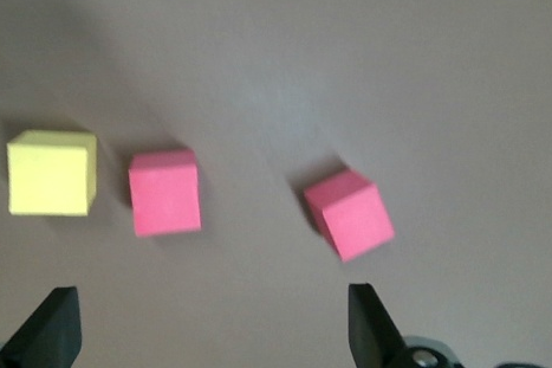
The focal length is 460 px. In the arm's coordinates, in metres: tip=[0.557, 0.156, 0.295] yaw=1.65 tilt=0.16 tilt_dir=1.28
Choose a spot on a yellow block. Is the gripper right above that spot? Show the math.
Yellow block: at (51, 175)
Where the gripper would land: (185, 132)
Error right in the picture ~ -0.115 m
Error up in the picture ~ -0.020 m
Picture right, in the arm's axes = (cos(yaw), sin(yaw)) = (cos(1.65), sin(1.65)) = (-0.079, 0.997)
Picture up, in the arm's axes = (-sin(yaw), cos(yaw)) = (-0.997, -0.079)
Move = error right * picture right + error up * picture up = -0.115 * (-0.079, 0.997) + (-0.020) * (-0.997, -0.079) = (0.029, -0.113) m
Goal = tip + move = (0.557, 0.156) + (0.029, -0.113) = (0.586, 0.043) m
Distance to move = sqrt(0.029**2 + (-0.113)**2) = 0.117 m
Lined up (within 0.02 m)? 0.117 >= 0.02, so no
